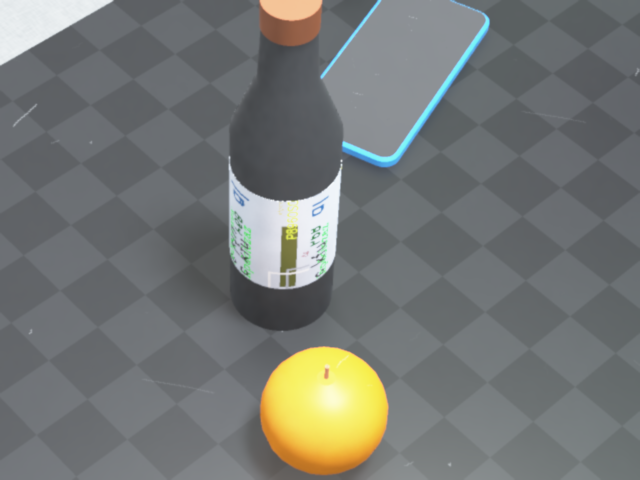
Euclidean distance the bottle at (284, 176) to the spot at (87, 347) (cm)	17.4
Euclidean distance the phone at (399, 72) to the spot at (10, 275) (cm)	28.6
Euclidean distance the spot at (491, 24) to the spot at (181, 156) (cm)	23.8
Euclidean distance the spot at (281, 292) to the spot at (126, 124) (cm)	19.1
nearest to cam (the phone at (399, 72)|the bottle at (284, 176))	bottle
